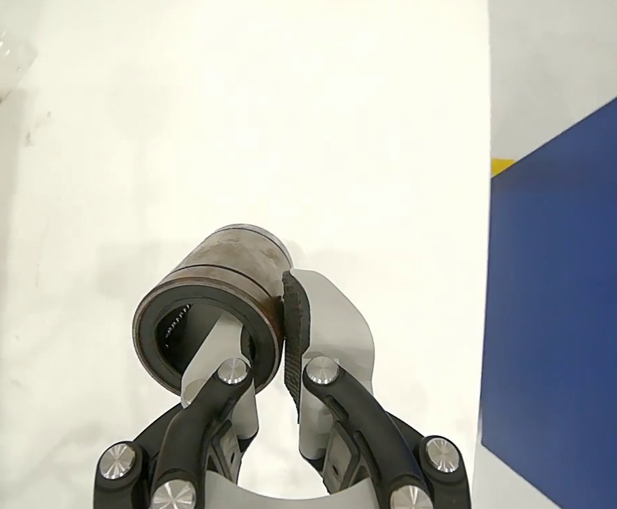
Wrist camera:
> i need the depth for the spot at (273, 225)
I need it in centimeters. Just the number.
21.3
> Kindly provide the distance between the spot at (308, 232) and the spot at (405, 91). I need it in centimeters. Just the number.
11.6
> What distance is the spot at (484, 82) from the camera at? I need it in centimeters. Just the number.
23.0
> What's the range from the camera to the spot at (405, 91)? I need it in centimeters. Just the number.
22.7
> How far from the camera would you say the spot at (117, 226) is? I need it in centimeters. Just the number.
20.9
